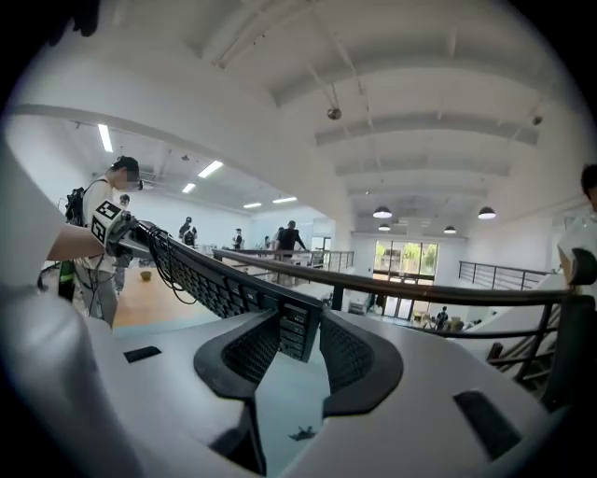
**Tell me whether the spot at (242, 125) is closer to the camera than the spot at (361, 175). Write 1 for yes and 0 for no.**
1

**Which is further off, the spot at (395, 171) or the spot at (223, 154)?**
The spot at (395, 171).

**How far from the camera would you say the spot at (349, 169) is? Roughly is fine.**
13 ft.

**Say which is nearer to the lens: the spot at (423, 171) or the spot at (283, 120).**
The spot at (283, 120).

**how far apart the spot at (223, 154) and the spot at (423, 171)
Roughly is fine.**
15 ft.

